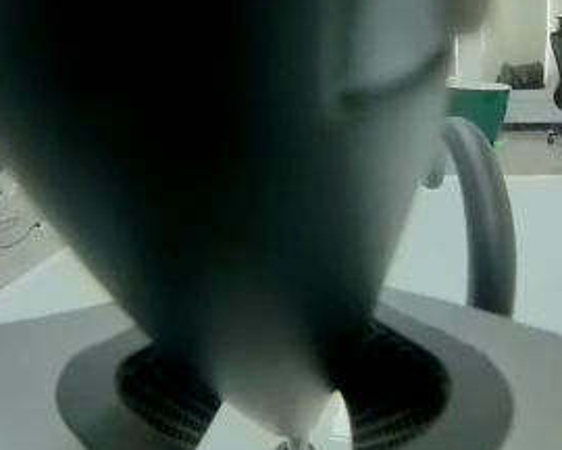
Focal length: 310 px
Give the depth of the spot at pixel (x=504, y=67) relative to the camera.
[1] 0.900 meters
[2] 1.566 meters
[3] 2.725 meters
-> 3
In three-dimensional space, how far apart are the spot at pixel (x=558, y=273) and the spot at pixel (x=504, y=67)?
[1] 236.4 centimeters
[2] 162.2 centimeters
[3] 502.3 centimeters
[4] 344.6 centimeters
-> 4
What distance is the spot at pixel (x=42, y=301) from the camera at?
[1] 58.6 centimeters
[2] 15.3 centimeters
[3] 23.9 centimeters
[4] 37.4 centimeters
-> 1
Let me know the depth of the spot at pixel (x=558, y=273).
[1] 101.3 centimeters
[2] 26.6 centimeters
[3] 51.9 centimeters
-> 3
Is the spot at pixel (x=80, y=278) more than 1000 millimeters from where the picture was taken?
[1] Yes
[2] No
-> 2
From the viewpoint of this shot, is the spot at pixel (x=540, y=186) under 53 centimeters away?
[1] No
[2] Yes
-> 1
